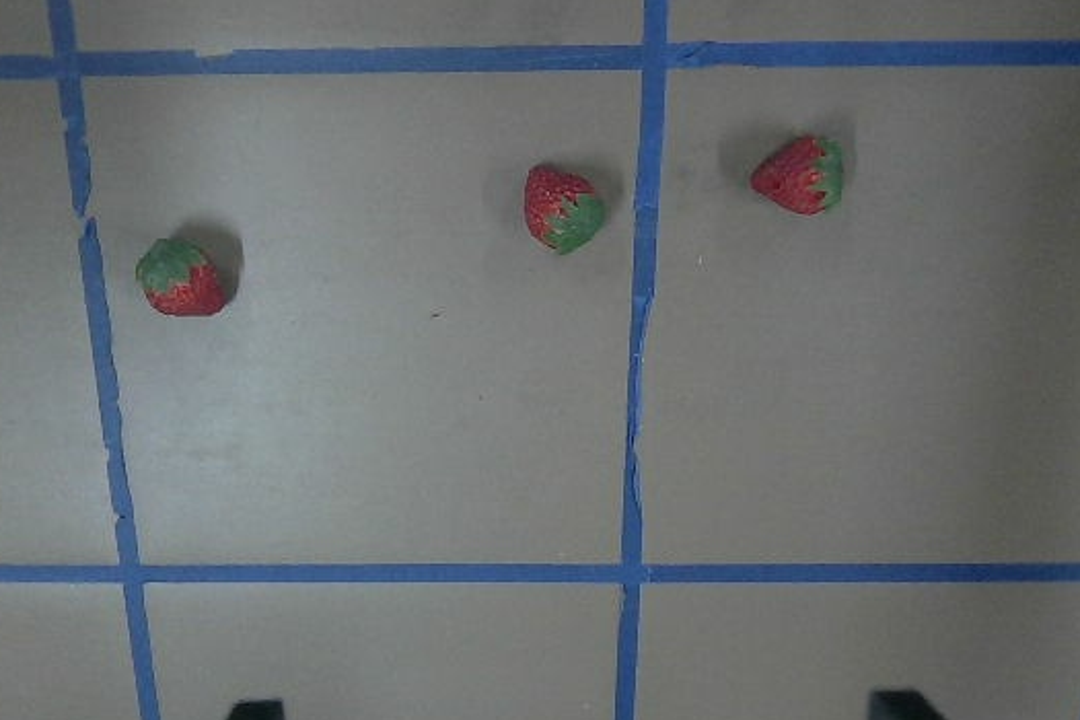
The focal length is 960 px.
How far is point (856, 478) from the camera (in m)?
0.450
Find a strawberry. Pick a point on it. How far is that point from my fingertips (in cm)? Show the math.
Where the fingertips would meet: pixel (570, 717), depth: about 16.0 cm
Strawberry: pixel (799, 175), depth: about 38.2 cm
Ahead = object depth - fingertip depth = 38.2 - 16.0 = 22.2 cm
Right of the fingertips: about 10.8 cm
Down from the fingertips: about -13.7 cm
Distance = sqrt(ahead^2 + right^2 + down^2) = sqrt(22.2^2 + 10.8^2 + (-13.7)^2) = 28.2 cm
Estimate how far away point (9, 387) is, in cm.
44.1
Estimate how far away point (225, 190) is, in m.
0.414
